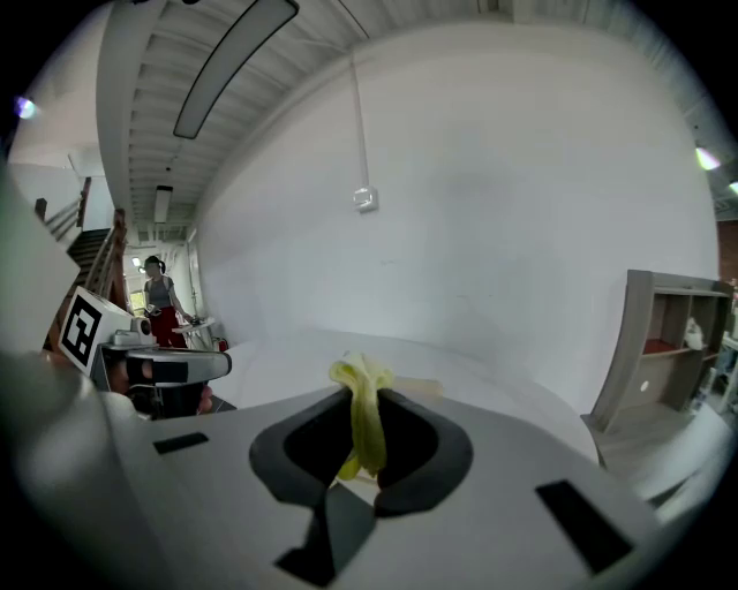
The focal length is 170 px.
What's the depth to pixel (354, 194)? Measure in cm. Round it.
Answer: 69 centimetres.
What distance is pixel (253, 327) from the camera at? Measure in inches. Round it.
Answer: 53 inches.
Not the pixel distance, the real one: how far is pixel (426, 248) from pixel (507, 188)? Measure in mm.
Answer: 351 millimetres.
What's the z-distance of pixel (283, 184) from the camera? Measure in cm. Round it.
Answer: 89 centimetres.
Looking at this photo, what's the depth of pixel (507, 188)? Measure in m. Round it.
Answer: 0.42 metres.
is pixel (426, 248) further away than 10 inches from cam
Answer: Yep.
